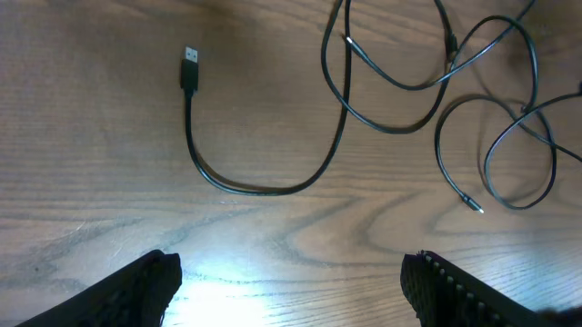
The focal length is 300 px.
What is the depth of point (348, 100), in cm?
33.1
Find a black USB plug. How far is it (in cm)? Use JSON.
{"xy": [188, 69], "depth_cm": 27.3}
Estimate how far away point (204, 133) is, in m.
0.278
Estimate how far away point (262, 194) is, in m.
0.294
